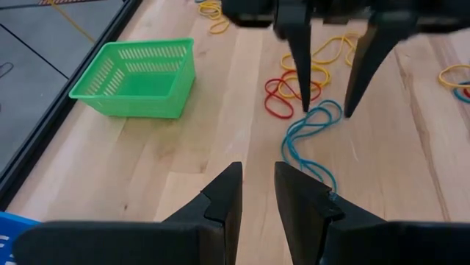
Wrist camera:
| left/right shift for the blue basket at (15, 224) | 225 millimetres to the left |
| the blue basket at (15, 224) depth along approach from the gripper tips | 89 millimetres |
| the green basket at (134, 83) forward separation from the gripper tips along the gripper's axis | 295 millimetres |
